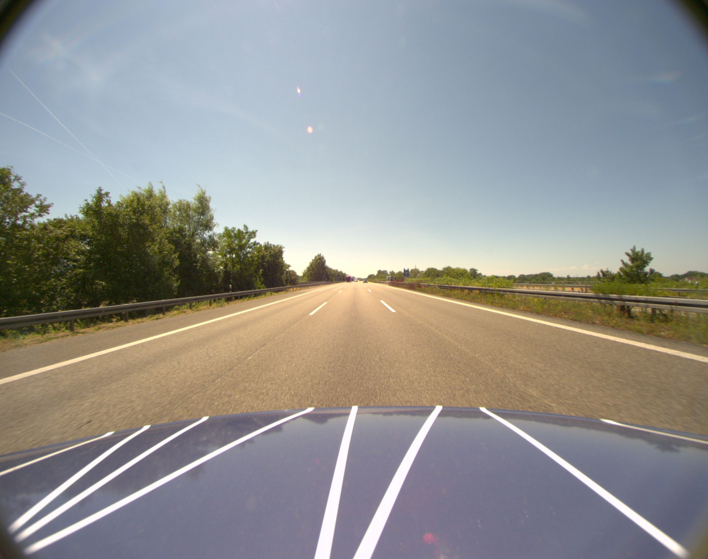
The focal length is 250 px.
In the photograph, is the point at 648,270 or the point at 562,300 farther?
the point at 648,270

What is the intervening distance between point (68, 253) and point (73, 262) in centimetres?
492

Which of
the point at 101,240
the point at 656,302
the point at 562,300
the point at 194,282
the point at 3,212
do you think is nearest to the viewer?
the point at 656,302

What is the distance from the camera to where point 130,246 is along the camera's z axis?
13263 millimetres

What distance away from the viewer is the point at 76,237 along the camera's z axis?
14850mm

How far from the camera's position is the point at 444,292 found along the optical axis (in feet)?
64.0

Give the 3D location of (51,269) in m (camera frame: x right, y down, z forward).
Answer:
(-12.91, -0.55, 10.55)

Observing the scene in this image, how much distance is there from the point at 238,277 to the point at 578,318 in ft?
91.4

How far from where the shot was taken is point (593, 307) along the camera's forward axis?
30.1 feet

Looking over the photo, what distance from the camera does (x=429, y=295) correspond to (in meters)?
20.6

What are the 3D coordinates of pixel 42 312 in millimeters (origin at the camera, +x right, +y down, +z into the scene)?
(-13254, 1299, 10518)

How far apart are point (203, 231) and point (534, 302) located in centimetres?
2948

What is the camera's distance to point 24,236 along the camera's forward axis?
1122 cm

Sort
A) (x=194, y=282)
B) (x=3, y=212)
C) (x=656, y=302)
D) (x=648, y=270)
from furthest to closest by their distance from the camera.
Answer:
(x=648, y=270) → (x=194, y=282) → (x=3, y=212) → (x=656, y=302)

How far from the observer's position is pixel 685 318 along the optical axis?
23.6 feet

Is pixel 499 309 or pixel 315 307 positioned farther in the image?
pixel 315 307

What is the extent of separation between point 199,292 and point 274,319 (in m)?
16.2

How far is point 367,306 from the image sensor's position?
47.3 ft

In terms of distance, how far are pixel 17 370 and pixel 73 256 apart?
30.9 ft

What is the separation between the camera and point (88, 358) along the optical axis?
5.87 m

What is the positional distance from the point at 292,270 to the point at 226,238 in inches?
921

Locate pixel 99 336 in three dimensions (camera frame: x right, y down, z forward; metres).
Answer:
(-8.70, 1.83, 8.45)

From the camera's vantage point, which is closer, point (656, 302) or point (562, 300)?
point (656, 302)
